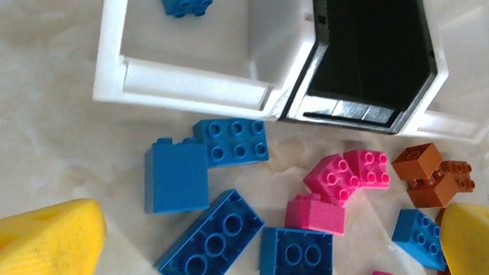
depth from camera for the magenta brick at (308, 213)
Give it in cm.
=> 23.1 centimetres
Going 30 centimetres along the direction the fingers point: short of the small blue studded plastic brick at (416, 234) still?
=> no
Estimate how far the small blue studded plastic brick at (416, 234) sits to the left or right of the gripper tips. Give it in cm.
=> 12.3 centimetres to the right
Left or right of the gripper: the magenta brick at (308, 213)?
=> right
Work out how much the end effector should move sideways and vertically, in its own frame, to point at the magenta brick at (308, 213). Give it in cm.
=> 2.5 centimetres to the right, then 10.2 centimetres down
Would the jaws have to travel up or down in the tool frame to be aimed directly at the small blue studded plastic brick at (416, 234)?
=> down
